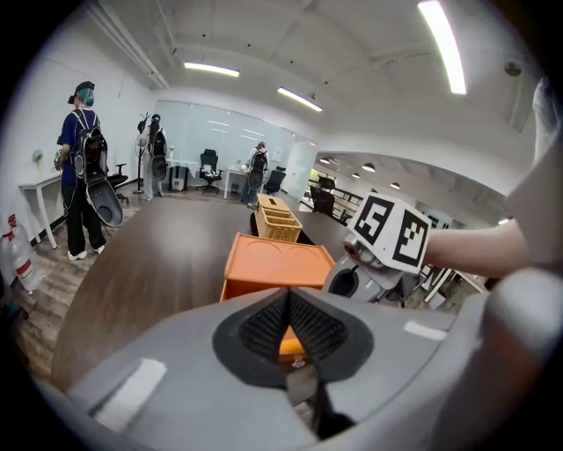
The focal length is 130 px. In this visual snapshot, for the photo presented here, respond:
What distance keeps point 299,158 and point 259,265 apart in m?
4.660

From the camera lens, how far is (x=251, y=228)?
52.0 centimetres

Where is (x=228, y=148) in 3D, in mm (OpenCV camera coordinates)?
(-1551, -2141, 3286)

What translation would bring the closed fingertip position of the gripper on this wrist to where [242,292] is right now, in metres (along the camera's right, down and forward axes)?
(-0.084, 0.072, 0.114)

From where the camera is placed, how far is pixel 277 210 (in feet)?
1.689

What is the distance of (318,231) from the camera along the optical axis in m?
0.686

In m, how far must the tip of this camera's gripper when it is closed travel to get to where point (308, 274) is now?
0.169

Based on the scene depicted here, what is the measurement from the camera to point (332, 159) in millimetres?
4605

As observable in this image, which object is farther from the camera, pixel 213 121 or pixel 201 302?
pixel 213 121

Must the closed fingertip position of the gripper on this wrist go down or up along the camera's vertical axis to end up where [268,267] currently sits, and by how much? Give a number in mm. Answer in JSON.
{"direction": "down", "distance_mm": 32}

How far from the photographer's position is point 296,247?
345mm

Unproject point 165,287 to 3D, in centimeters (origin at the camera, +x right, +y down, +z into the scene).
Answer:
(-23.2, 12.5, 19.5)

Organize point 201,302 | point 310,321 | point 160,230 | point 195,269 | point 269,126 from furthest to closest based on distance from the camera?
point 269,126 → point 160,230 → point 195,269 → point 201,302 → point 310,321

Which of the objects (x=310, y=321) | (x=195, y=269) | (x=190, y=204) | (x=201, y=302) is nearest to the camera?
(x=310, y=321)

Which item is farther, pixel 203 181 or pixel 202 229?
pixel 203 181

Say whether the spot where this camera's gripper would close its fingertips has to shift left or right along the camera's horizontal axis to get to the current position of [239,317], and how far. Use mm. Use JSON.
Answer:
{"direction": "left", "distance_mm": 31}

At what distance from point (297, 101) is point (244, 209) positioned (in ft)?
14.809

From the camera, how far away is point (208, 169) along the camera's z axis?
10.149 feet

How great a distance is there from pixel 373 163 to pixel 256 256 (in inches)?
200.39

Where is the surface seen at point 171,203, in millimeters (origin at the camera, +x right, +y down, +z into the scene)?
(-515, -94, 505)

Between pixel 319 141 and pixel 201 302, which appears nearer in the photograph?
pixel 201 302

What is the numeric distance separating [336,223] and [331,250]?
452 mm

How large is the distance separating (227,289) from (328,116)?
17.544 ft

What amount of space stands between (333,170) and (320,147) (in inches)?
42.65

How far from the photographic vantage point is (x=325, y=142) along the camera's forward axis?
4014 mm

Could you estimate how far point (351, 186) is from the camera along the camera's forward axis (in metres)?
4.598

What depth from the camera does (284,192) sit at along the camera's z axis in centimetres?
481.9
